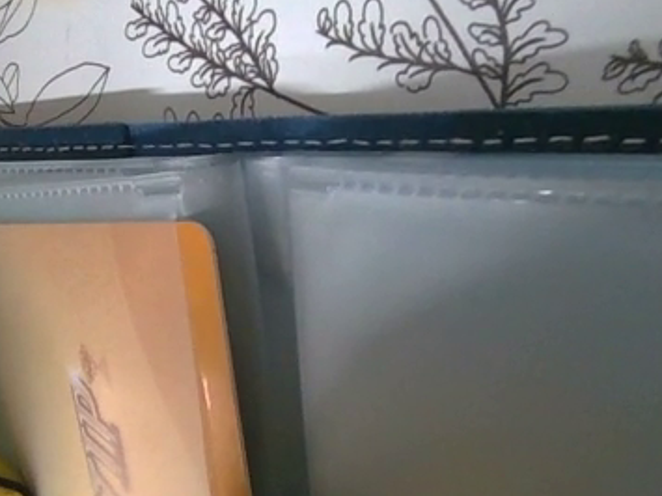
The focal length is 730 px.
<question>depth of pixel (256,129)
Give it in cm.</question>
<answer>9.0</answer>
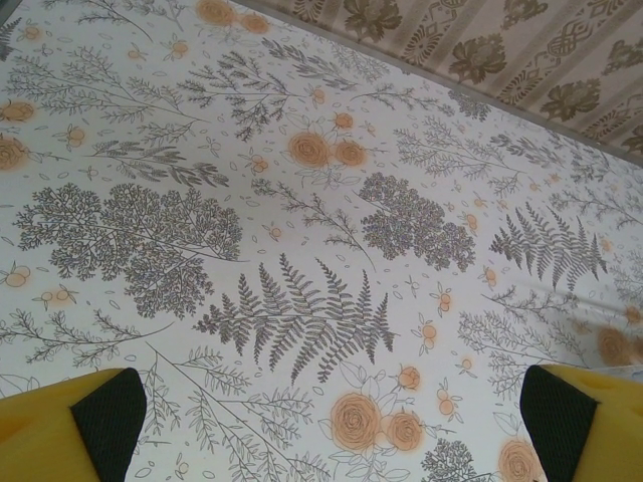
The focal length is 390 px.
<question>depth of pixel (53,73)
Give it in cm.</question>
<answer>32.3</answer>
